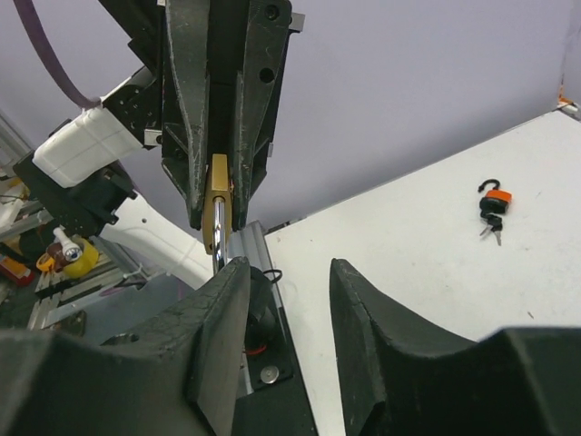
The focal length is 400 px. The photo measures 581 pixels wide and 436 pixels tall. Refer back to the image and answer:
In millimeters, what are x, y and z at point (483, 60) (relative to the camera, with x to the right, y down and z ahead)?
(389, -318, 783)

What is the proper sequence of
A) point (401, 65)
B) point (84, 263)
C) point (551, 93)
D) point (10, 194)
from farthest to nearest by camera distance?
point (10, 194) > point (84, 263) > point (551, 93) > point (401, 65)

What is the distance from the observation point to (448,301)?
62.0 centimetres

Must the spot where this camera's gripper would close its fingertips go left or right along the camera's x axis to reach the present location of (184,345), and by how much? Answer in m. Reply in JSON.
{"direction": "left", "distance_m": 0.018}

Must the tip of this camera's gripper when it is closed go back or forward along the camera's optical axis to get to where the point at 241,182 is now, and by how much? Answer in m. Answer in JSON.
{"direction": "forward", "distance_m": 0.034}

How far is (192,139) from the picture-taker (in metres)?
0.184

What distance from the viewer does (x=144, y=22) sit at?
0.893 ft

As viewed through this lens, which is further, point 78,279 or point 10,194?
point 10,194

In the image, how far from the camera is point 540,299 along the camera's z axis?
0.572 meters

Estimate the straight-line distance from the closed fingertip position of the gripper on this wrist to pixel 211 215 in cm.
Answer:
4.5

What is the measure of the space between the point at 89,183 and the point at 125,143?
145 mm

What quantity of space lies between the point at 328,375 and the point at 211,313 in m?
0.554

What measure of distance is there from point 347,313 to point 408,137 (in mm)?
821

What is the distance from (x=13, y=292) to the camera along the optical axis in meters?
2.450

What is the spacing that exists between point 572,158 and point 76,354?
0.908 metres

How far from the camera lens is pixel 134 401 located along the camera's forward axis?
2.03 inches

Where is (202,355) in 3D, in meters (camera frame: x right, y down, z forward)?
(-0.016, 0.026, 0.074)

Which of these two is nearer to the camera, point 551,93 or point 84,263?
point 551,93

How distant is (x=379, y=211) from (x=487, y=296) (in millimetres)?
277

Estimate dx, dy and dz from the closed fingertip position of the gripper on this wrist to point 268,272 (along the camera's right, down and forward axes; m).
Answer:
(-0.043, 0.090, 0.627)

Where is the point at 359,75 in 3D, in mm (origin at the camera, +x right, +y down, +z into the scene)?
(133, -271, 748)

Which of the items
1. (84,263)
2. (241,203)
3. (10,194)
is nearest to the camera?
(241,203)

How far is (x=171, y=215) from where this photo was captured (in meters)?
0.858

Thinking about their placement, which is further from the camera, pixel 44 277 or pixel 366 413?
pixel 44 277

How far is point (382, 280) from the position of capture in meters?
0.683

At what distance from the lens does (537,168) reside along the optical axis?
75.1 cm

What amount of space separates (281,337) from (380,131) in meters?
0.468
